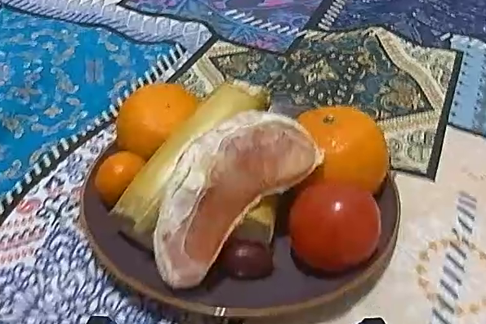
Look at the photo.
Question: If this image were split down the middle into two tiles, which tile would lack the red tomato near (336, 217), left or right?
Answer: left

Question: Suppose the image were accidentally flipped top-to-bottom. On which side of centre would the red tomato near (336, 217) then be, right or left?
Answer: right

